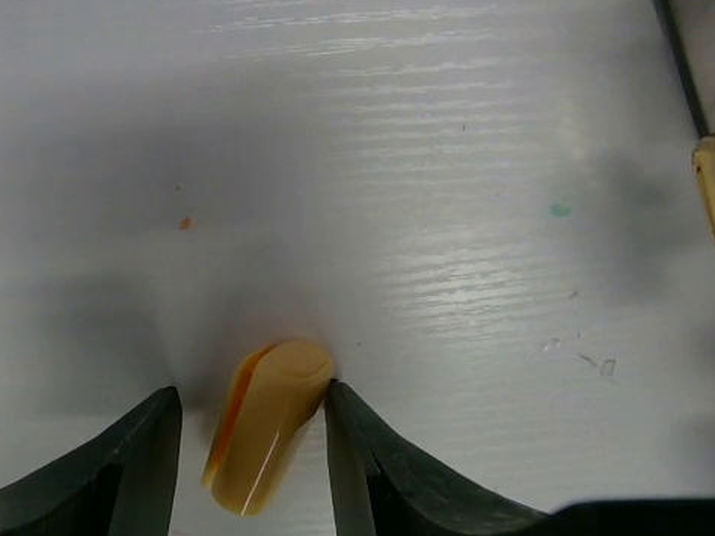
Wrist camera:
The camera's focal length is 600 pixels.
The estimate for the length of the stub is 2 inches.
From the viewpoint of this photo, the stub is 6 inches away.
